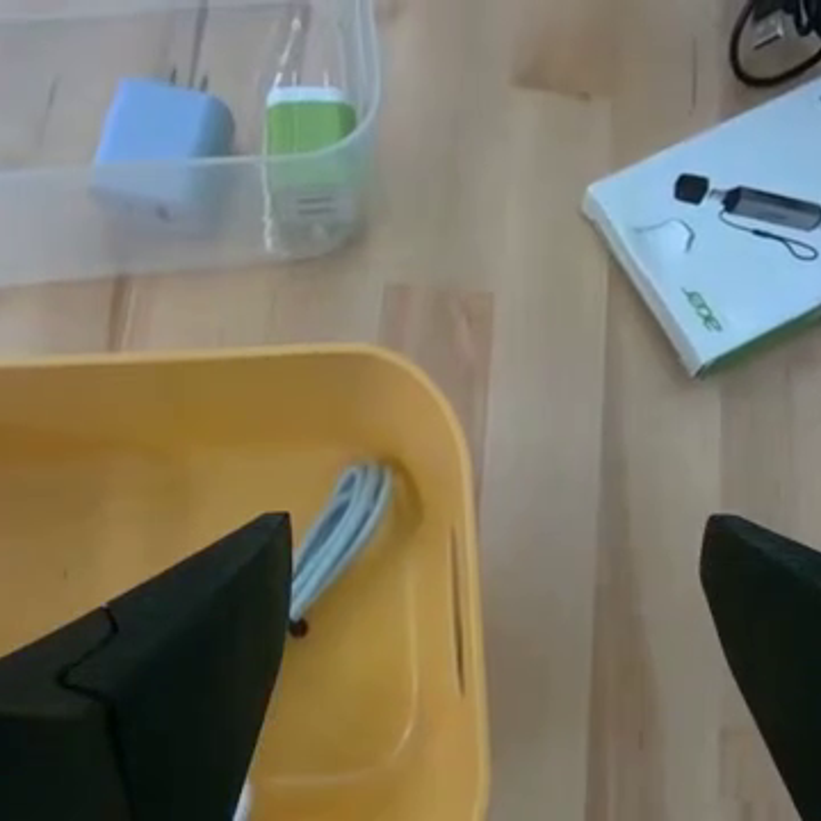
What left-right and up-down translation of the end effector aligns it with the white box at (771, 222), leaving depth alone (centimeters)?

Right by 11.8 centimetres, up by 3.0 centimetres.

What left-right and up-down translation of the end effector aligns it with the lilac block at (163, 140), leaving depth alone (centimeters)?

Left by 11.0 centimetres, up by 5.9 centimetres.

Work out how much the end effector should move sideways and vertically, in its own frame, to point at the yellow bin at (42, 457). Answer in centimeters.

Left by 15.0 centimetres, down by 4.7 centimetres.

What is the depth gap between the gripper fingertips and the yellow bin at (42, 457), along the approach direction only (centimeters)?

Around 14.3 centimetres.

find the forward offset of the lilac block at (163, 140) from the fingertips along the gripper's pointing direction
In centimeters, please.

Around 18.9 centimetres.

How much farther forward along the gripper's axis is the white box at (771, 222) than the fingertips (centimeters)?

Around 19.3 centimetres.

